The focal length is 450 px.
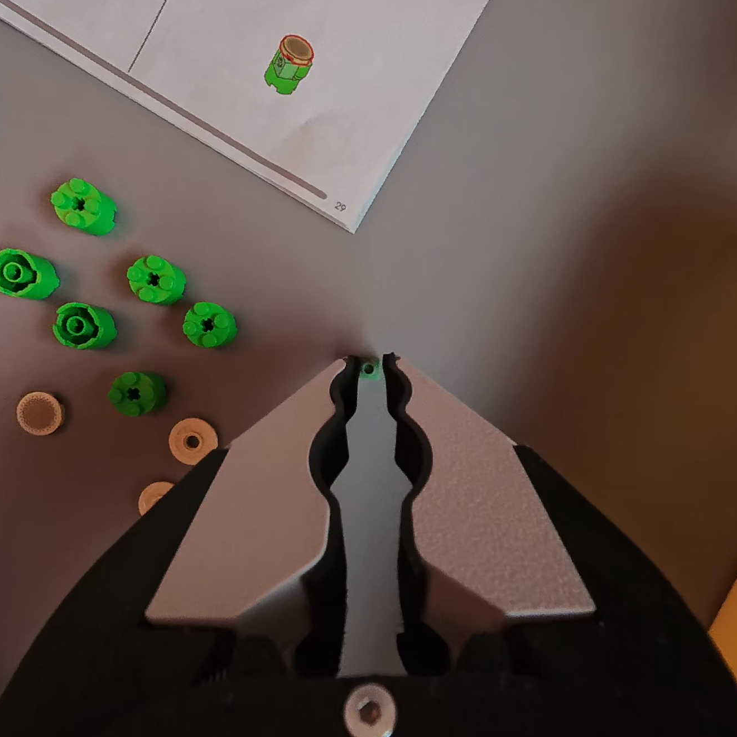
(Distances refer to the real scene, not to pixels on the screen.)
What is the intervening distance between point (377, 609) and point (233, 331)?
0.391 ft

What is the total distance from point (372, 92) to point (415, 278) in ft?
0.22

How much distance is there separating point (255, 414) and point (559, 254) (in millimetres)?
128

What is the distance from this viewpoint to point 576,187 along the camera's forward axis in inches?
6.60

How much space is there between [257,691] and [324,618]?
133 mm

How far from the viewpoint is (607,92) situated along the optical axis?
0.549 feet

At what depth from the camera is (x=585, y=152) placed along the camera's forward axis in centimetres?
16.8

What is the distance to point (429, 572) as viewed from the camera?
6.8 cm

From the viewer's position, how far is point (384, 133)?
168 millimetres

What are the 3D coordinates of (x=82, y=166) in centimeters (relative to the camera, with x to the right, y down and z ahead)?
(-10.2, -7.1, 16.8)

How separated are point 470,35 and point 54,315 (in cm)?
18.0

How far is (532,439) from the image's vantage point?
0.17m

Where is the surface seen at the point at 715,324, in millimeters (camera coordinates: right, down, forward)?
(130, -16, 168)

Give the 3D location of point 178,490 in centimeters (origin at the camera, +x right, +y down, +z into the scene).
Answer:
(-3.6, 2.3, 8.5)

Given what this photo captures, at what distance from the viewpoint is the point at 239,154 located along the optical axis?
16.8 centimetres

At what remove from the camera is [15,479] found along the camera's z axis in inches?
6.63

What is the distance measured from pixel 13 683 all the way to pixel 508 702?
61mm

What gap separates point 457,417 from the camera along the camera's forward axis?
0.10 meters
